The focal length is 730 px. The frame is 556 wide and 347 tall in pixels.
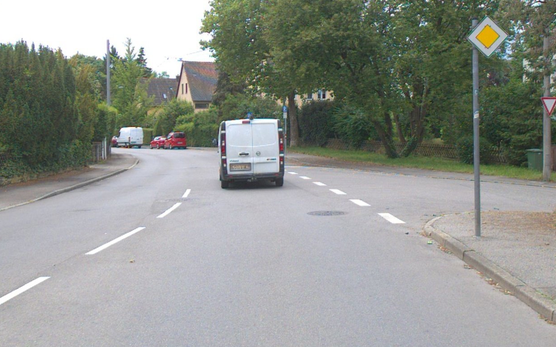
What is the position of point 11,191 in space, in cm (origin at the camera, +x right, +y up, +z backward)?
(-774, -51, -2122)

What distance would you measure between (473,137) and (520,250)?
93.4 ft

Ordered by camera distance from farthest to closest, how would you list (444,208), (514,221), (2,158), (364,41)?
(364,41) > (2,158) > (444,208) > (514,221)

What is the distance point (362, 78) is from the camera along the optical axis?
122ft

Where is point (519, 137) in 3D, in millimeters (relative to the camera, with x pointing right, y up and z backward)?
(11370, 1644, -34091)

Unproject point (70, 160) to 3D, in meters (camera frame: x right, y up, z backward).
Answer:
(-8.64, 0.55, -30.28)

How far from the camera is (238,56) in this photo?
56605 mm

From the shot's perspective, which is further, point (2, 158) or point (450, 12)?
point (450, 12)

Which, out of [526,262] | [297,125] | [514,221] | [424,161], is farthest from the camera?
[297,125]

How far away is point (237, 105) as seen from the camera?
66380mm

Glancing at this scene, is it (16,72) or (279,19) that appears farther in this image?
(279,19)

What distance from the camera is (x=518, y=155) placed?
114 ft

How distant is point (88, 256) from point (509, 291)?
519 cm

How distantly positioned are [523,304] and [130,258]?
4835 mm

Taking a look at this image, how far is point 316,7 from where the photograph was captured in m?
34.7

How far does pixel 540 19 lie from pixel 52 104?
18.0 meters

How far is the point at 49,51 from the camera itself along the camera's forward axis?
87.5ft

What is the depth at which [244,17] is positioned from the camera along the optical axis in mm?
48380

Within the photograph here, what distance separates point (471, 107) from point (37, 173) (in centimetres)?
2329

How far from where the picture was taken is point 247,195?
737 inches

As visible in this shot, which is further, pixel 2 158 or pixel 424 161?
pixel 424 161

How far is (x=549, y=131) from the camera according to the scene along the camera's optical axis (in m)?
33.0

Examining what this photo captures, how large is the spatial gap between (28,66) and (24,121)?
228cm
